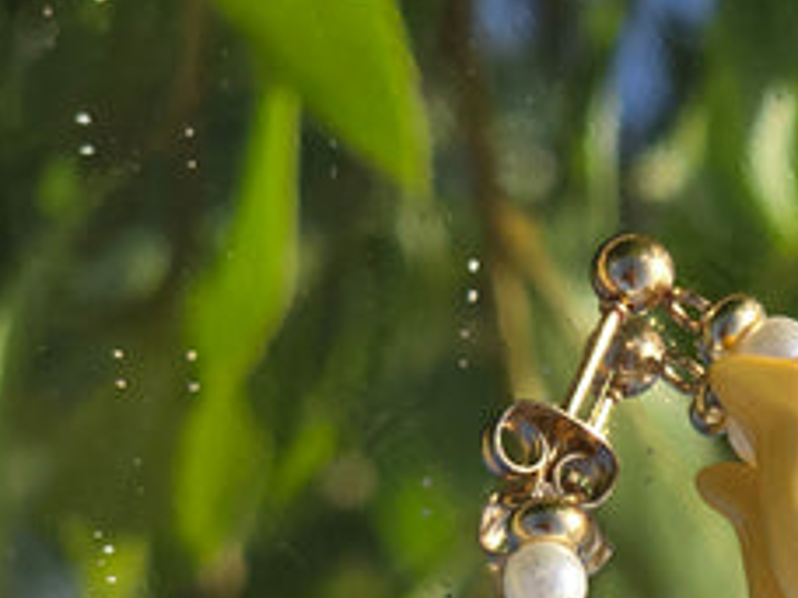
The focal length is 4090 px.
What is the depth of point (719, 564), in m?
0.183
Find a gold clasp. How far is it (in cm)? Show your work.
Pixel: (607, 375)
Endpoints: (495, 554), (684, 288)
Size in pixels = √((684 - 495)² + (554 - 288)²) = 326 px
Physical size ≈ 1.4 cm
Depth = focal length · physical size / size in pixels = 4090 · 1.4 / 326 = 17.6 cm
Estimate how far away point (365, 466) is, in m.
0.182
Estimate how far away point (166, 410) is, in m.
0.180
